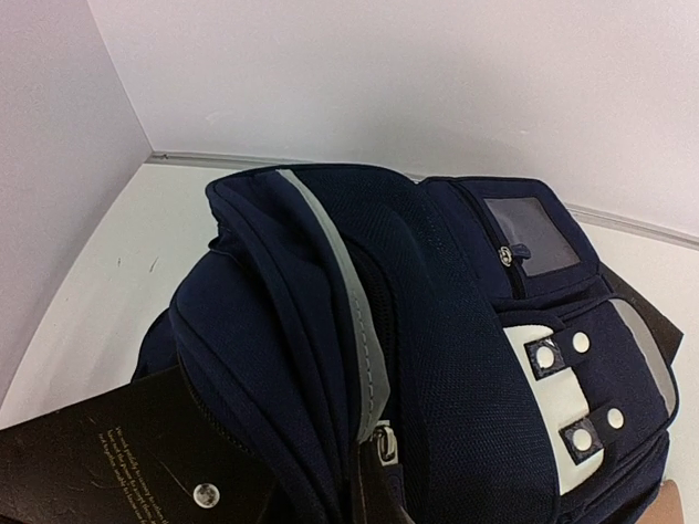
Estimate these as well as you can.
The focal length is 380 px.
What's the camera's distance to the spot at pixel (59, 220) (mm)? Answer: around 457 millimeters
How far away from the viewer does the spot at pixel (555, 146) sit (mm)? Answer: around 436 millimeters
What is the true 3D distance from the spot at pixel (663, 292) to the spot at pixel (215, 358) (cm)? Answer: around 54.8 centimeters
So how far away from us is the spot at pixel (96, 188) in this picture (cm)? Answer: around 52.4 centimeters
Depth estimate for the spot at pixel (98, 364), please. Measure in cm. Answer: around 37.9 centimeters
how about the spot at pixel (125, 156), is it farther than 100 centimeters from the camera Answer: nope
